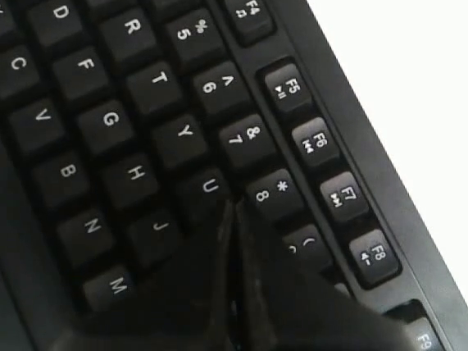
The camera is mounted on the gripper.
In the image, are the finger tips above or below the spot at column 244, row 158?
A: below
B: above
A
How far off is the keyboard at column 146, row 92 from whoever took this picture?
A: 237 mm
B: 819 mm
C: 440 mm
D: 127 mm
D
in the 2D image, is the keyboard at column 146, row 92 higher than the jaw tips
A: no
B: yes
B
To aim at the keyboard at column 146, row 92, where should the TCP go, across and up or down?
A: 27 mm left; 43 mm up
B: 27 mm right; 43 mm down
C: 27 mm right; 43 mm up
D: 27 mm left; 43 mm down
A
